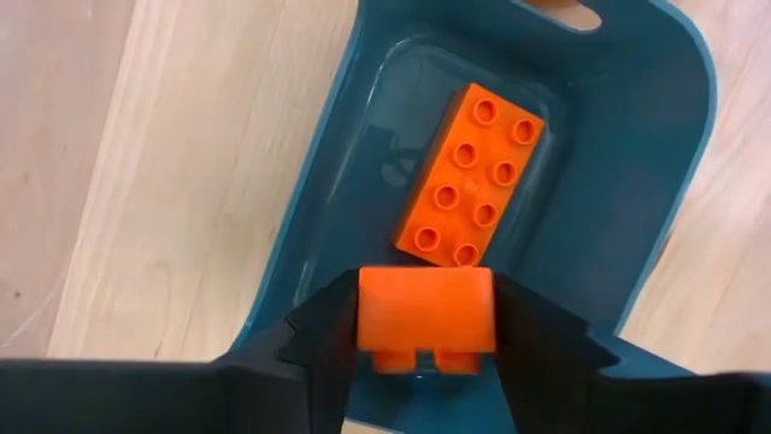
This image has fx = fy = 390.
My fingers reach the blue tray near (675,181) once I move 7.3 cm to the right, 2.8 cm up and 1.3 cm forward.
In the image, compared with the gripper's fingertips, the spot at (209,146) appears higher.
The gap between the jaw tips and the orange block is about 1.9 cm.
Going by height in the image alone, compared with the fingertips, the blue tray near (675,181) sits higher.
